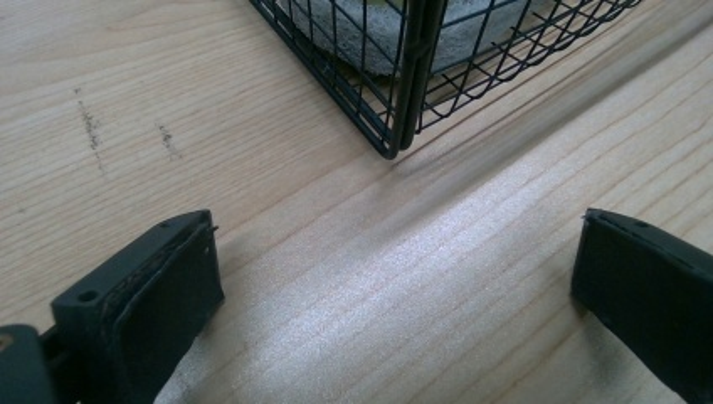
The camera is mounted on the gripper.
(1) quick check: the spot at (670, 49) or the spot at (364, 201) closer to cam? Use a full sentence.
Solution: Looking at the spot at (670, 49) and the spot at (364, 201), what sits nearer the lens is the spot at (364, 201).
(2) Tell me the distance between the camera and the spot at (567, 145). I need it in centimeters. Use a full sentence.
Solution: Judging by eye, the spot at (567, 145) is 12.0 cm from the camera.
(3) distance the spot at (379, 292) and the spot at (211, 265)
I need it in centimeters. Use a full sentence.
Solution: Taking depth into account, the spot at (379, 292) and the spot at (211, 265) are 4.4 cm apart.
(4) distance from camera to the spot at (211, 265), in centimeters? Use a full sentence.
Solution: The spot at (211, 265) has a depth from the camera of 8.0 cm.
(5) I need the actual distance from the spot at (221, 307) to the spot at (177, 116), not the on-screen one. I need it in centimeters. Use a full sentence.
Solution: A straight line from the spot at (221, 307) to the spot at (177, 116) would be 6.9 cm long.
